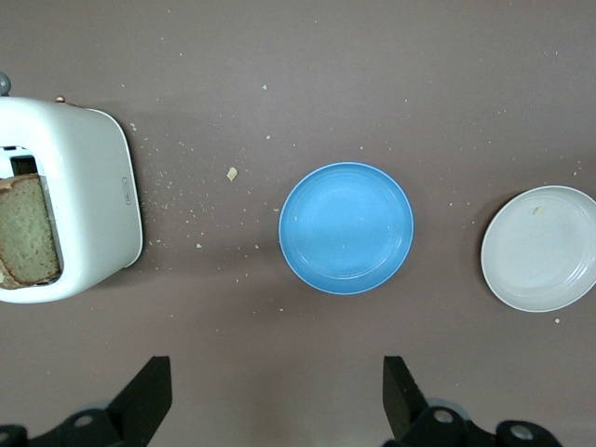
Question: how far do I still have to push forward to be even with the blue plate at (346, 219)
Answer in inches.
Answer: 15.3 in or so.

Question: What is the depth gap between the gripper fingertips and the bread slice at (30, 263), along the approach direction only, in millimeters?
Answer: About 216 mm along the axis.

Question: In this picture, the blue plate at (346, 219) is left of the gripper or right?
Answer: Should be right.

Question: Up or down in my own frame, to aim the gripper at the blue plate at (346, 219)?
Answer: You'd move up.

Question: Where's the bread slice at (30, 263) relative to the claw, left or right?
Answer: Left for the bread slice at (30, 263).

